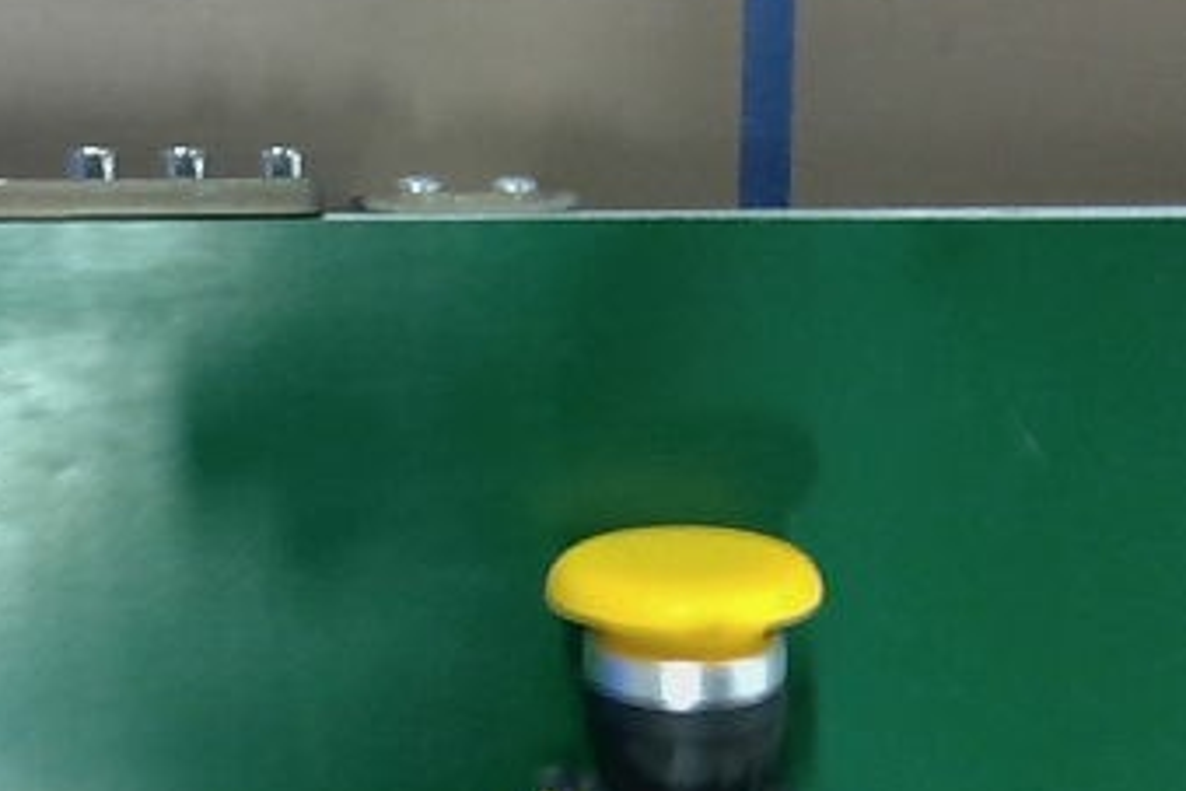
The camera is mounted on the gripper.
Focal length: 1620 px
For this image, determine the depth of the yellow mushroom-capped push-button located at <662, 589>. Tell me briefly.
About 25.5 centimetres.

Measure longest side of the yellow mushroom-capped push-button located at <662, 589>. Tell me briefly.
Maybe 4.4 centimetres.

